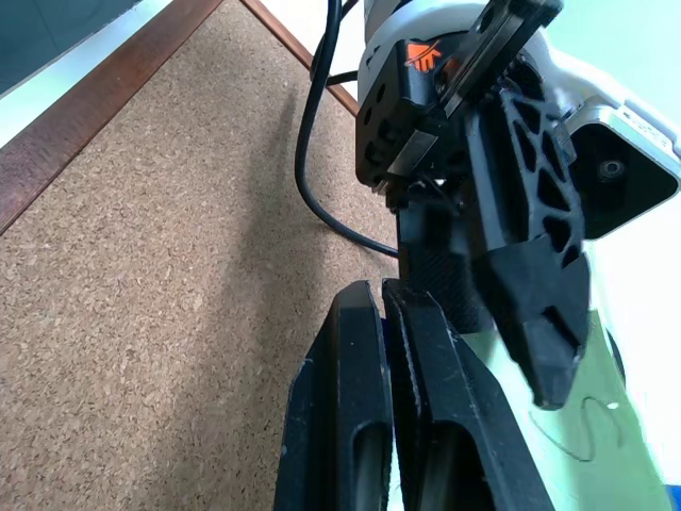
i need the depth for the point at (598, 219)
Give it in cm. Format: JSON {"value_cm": 14.7}
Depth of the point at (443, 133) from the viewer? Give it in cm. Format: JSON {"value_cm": 11.3}
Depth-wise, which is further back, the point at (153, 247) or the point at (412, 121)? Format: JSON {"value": "point at (153, 247)"}
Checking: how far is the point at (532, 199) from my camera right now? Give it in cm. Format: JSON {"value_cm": 9.7}
